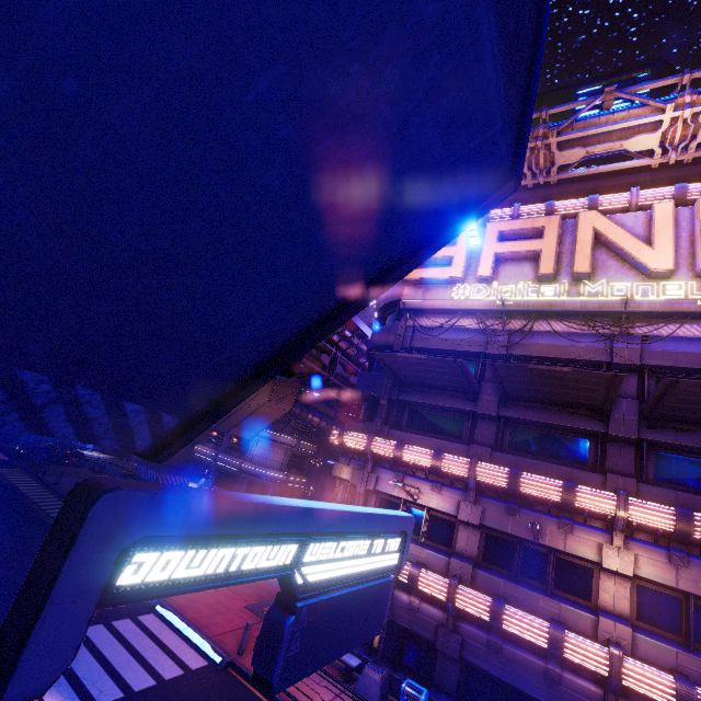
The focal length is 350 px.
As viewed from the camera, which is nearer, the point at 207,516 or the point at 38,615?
the point at 38,615

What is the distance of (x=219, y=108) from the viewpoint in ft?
6.68

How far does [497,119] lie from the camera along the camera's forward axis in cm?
281

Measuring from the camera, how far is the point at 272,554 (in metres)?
3.15

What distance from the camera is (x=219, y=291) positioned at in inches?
114

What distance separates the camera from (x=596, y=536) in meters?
12.7

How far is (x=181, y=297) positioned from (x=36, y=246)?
889 mm

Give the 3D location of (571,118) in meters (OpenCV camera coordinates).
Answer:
(9.74, -10.22, 15.47)

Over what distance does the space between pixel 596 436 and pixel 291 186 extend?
16.5m

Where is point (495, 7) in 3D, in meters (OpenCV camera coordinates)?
(0.97, -2.30, 2.35)

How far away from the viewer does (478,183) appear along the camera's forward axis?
3.19 metres

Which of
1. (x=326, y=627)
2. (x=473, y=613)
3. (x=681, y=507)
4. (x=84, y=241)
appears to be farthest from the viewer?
(x=473, y=613)

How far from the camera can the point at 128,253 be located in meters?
2.40

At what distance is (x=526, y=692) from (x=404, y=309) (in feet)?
54.0

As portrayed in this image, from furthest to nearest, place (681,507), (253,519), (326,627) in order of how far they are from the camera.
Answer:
(681,507), (326,627), (253,519)

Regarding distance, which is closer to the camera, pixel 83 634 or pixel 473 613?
pixel 83 634

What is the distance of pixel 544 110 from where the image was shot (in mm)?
16531

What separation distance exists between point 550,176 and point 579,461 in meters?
13.6

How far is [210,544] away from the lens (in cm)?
256

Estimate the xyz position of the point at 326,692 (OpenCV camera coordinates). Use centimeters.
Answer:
(-85, 1242, 1272)

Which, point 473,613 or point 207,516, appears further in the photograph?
point 473,613

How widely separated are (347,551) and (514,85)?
202 inches

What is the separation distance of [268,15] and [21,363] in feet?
9.45
